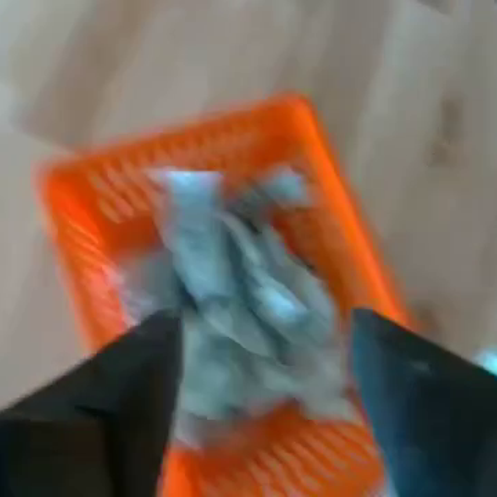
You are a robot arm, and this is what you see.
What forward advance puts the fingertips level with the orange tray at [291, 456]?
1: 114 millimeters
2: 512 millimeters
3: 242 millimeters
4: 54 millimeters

4: 54 millimeters

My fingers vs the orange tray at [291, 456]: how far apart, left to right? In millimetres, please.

right by 15 millimeters

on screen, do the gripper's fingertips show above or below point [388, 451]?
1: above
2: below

1: above

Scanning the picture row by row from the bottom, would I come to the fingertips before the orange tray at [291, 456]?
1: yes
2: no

2: no

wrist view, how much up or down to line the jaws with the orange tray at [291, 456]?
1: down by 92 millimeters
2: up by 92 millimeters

1: down by 92 millimeters

